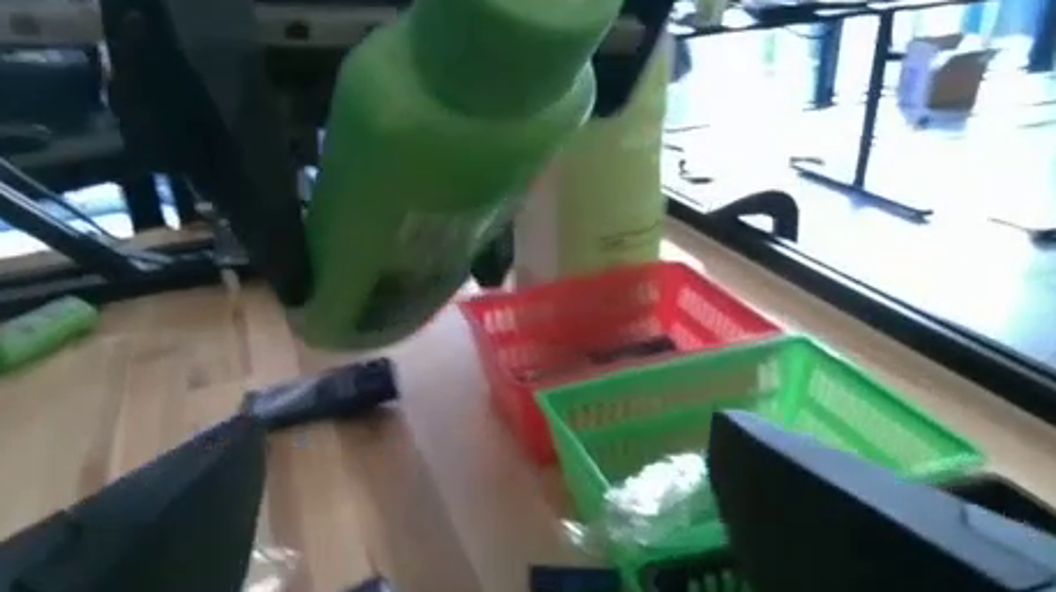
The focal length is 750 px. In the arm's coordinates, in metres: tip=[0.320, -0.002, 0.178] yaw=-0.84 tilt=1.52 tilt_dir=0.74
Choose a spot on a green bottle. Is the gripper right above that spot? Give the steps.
Green bottle: pixel (464, 93)
Where the gripper would land: (501, 436)
Offset right in the picture ≈ 0.000 m
Offset up in the picture ≈ 0.001 m
Picture right, in the arm's axes = (cos(yaw), sin(yaw)) = (cos(-0.84), sin(-0.84)) = (0.667, -0.745)
Picture up, in the arm's axes = (-sin(yaw), cos(yaw)) = (0.745, 0.667)
Move = offset right × picture right + offset up × picture up = 0.000 × (0.667, -0.745) + 0.001 × (0.745, 0.667) = (0.001, 0.001) m
Goal = tip + move = (0.320, -0.002) + (0.001, 0.001) = (0.321, -0.001) m
Length of the move = √(0.001² + 0.001²) = 0.001 m
Lined up (within 0.02 m)? 0.001 < 0.02, so yes
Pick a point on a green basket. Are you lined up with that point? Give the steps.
Green basket: pixel (632, 415)
Where the gripper would land: (501, 436)
Offset right in the picture ≈ 0.073 m
Offset up in the picture ≈ 0.230 m
Picture right, in the arm's axes = (cos(yaw), sin(yaw)) = (cos(-0.84), sin(-0.84)) = (0.667, -0.745)
Picture up, in the arm's axes = (-sin(yaw), cos(yaw)) = (0.745, 0.667)
Move = offset right × picture right + offset up × picture up = 0.073 × (0.667, -0.745) + 0.230 × (0.745, 0.667) = (0.220, 0.099) m
Goal = tip + move = (0.320, -0.002) + (0.220, 0.099) = (0.540, 0.097) m
Length of the move = √(0.220² + 0.099²) = 0.241 m
Lined up (within 0.02 m)? 0.241 ≥ 0.02, so no
